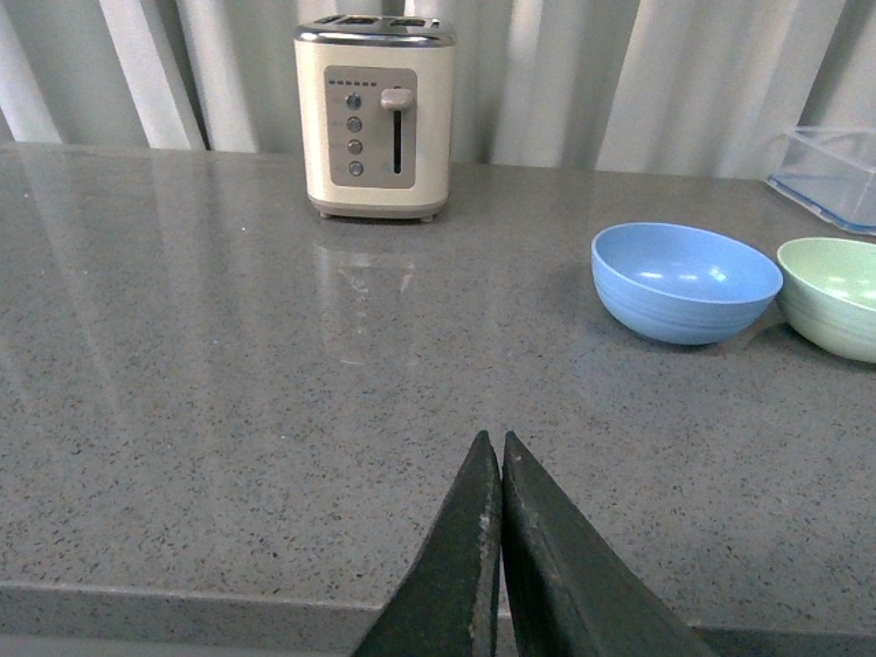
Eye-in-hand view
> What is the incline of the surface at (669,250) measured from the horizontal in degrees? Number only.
69
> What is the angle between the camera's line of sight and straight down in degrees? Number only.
58
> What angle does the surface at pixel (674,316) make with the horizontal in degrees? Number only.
73
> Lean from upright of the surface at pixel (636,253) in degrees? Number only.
23
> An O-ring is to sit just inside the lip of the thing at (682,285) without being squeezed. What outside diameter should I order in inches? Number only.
5.0
